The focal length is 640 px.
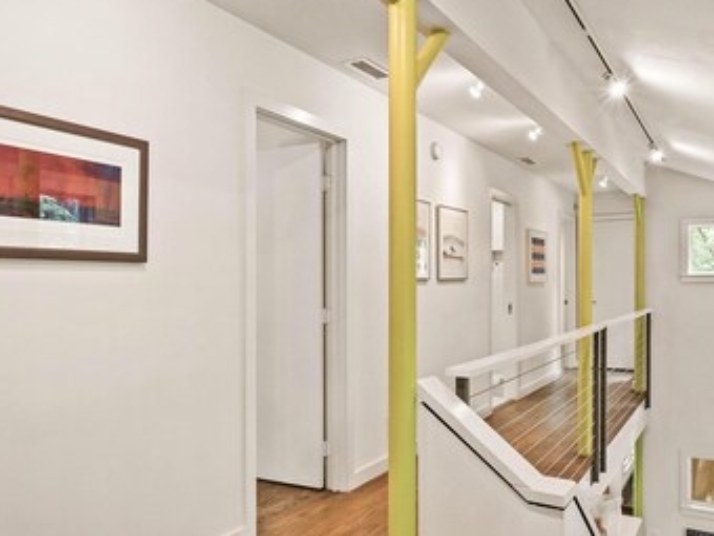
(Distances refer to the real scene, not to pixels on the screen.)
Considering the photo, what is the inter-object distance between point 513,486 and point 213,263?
1688mm

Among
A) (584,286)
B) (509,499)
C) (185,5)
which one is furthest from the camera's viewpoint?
(584,286)

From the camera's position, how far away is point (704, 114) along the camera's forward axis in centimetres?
430

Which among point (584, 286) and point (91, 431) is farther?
point (584, 286)

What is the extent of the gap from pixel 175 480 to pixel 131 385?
18.9 inches

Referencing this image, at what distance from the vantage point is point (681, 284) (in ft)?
24.6

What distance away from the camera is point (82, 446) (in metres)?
2.39

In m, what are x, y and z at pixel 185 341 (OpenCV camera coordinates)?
(-0.74, 0.33, 2.83)

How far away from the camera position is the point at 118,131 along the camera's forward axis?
258cm

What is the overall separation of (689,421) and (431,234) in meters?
4.61

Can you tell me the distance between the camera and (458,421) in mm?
2045

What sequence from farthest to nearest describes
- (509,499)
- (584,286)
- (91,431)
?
(584,286)
(91,431)
(509,499)

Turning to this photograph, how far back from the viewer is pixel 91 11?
249 centimetres

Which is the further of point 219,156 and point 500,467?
point 219,156

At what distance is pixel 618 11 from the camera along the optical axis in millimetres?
2913

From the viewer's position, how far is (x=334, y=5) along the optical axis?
2989 mm

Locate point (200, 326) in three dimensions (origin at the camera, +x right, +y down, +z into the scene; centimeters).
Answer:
(-69, 27, 291)

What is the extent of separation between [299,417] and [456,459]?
6.74 ft

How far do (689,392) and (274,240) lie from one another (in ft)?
18.8

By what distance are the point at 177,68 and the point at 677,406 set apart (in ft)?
22.6

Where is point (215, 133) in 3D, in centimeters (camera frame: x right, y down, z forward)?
(-64, -61, 301)

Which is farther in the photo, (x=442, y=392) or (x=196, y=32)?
(x=196, y=32)

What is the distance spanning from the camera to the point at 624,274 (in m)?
8.78
